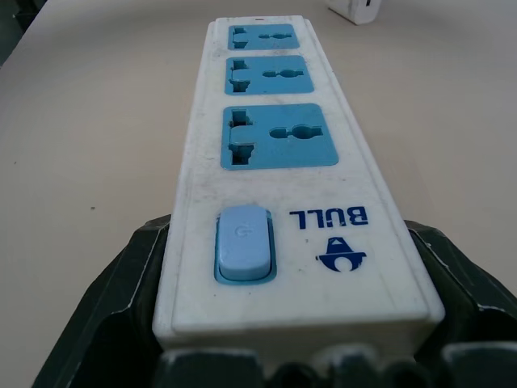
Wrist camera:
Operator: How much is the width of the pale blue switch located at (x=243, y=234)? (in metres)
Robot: 0.011 m wide.
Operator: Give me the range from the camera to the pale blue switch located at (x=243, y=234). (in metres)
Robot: Around 0.066 m.
